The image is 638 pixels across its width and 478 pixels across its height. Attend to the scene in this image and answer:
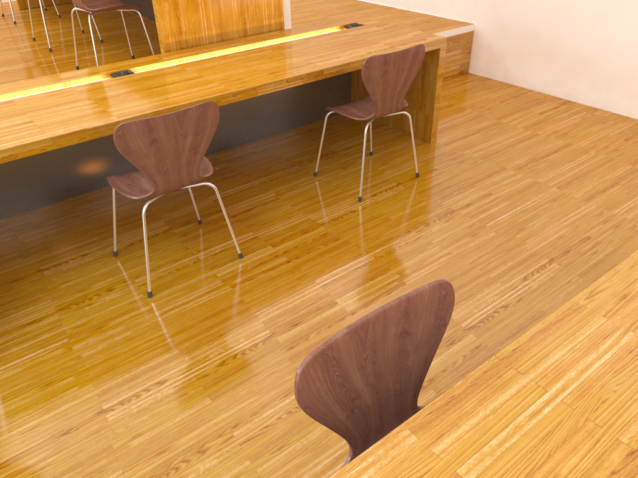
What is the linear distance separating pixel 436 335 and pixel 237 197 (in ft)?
6.04

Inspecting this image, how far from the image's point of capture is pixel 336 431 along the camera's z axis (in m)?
1.01

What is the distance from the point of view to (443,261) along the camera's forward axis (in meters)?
2.29

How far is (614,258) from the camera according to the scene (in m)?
2.29

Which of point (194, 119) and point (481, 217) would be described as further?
point (481, 217)

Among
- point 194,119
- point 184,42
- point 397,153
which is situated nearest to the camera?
point 194,119

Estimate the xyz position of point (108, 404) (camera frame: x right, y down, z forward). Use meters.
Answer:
(-0.65, 0.51, 1.70)

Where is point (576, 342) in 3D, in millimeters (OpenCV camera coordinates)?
(487, 195, 1044)

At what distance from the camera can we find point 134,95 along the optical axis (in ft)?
7.49

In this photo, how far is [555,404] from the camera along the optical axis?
36.3 inches

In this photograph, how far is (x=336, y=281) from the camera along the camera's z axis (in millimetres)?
2195

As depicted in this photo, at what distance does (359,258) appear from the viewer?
2.32 metres

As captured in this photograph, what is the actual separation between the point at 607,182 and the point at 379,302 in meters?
1.57

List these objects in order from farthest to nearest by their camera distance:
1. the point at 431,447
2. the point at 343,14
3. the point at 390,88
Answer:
the point at 343,14 > the point at 390,88 > the point at 431,447

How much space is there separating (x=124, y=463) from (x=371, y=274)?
1.13 meters

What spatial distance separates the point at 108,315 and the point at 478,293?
4.59 feet

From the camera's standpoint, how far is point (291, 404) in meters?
1.69

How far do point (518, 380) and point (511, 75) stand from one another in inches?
145

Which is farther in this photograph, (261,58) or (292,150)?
(292,150)

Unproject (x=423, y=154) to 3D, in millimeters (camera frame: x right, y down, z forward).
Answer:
(599, -484, 3170)

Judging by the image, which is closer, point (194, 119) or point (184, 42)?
point (194, 119)

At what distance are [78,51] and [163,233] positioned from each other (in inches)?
79.7

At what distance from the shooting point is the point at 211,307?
6.82 feet
